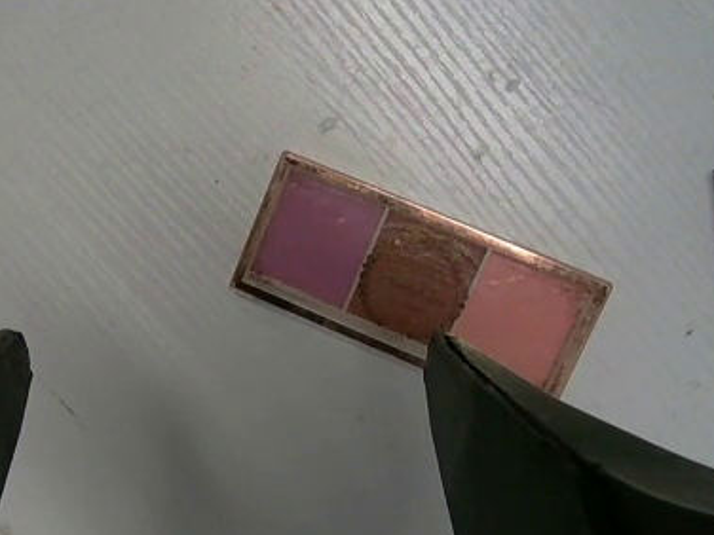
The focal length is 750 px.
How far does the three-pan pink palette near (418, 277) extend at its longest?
About 4.2 inches
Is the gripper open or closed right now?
The gripper is open.
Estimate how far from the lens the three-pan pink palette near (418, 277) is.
About 9.0 inches
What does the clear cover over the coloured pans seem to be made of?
Clear plastic
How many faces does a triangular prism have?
Five faces
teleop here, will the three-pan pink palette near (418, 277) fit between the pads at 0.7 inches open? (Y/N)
N
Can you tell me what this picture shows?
A makeup palette with purple, brown and pink pans lies on a pale, finely ridged surface, with dark gripper fingers reaching in from the edges.
